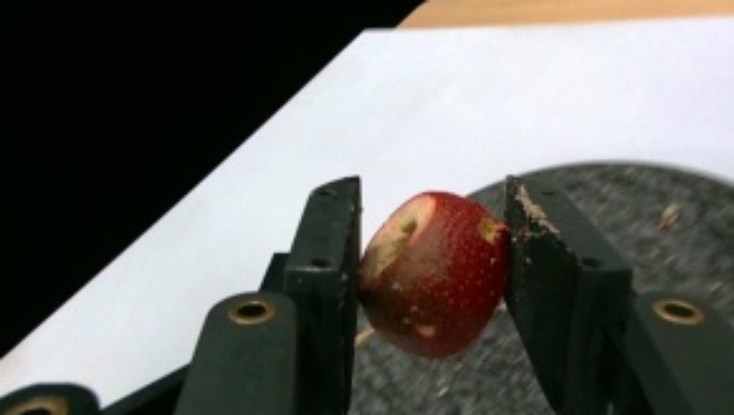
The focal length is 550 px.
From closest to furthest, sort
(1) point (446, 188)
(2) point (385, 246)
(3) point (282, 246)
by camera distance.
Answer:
(2) point (385, 246) < (1) point (446, 188) < (3) point (282, 246)

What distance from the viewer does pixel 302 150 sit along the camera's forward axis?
1.545 ft

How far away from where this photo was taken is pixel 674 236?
0.694 ft

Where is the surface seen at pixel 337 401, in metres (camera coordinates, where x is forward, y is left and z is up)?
(0.074, 0.004, -0.026)

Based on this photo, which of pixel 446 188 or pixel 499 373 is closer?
pixel 499 373

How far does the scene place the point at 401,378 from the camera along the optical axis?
24.0 cm

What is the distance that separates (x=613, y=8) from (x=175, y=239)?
40.1cm

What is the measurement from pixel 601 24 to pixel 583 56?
0.122 ft

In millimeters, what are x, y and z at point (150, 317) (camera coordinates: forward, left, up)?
(411, 157, -80)

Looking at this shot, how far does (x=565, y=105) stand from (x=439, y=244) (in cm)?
27.5

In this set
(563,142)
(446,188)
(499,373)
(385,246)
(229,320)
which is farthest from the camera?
(446,188)

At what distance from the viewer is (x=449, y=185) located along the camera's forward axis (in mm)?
336

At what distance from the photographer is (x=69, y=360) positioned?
424mm

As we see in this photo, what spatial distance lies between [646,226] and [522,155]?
10.8 cm

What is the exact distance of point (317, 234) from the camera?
0.267 feet

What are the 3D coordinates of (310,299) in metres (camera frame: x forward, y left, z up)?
(0.072, 0.007, -0.012)

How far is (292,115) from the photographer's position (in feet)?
1.738

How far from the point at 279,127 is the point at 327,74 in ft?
0.260

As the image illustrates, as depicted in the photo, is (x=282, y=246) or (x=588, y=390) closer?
(x=588, y=390)

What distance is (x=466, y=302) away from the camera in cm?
8.7

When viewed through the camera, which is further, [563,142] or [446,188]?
[446,188]

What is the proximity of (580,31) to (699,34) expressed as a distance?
3.30 inches

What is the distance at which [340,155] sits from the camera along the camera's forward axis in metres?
0.431
